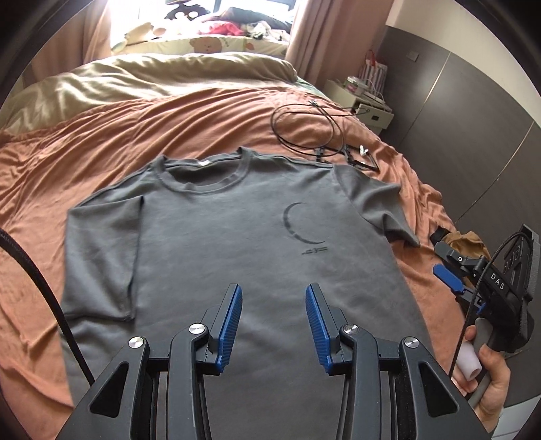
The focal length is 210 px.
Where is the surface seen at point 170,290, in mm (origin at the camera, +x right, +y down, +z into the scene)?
(-124, 85, 227)

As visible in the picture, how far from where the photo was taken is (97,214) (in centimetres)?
26.9

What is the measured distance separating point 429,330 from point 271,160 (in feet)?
1.472

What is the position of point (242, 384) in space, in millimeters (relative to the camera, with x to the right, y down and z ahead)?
(-31, 174, 171)

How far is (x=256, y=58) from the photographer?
0.717m

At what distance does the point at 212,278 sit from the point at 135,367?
0.679 feet

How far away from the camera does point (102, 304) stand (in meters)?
0.185

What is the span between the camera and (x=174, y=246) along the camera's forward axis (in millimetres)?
272

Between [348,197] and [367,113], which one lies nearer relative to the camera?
[348,197]

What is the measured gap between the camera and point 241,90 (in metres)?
0.609

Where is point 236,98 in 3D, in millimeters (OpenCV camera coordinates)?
(-101, -368, 548)

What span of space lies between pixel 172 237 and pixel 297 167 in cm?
29.1

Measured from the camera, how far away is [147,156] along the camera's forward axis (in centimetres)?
36.5

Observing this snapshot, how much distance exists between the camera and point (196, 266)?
256 millimetres

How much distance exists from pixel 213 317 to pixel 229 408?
170 mm

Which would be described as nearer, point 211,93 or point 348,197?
point 348,197

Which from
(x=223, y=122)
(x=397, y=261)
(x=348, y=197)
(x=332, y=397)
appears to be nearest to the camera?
(x=332, y=397)

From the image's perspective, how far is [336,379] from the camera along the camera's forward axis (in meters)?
0.182

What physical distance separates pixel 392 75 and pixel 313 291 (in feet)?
5.837

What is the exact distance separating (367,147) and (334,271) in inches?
17.50

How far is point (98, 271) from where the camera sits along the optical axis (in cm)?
21.0

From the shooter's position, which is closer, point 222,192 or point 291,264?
point 291,264

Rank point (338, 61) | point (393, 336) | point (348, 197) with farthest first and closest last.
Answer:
point (338, 61)
point (348, 197)
point (393, 336)
